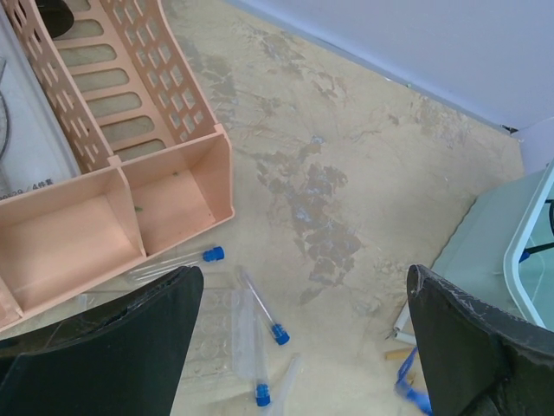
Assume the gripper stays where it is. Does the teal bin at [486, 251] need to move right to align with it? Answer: No
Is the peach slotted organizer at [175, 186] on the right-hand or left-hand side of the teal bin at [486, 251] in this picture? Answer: Left
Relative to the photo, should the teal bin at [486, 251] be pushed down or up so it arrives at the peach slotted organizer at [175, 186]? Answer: Up
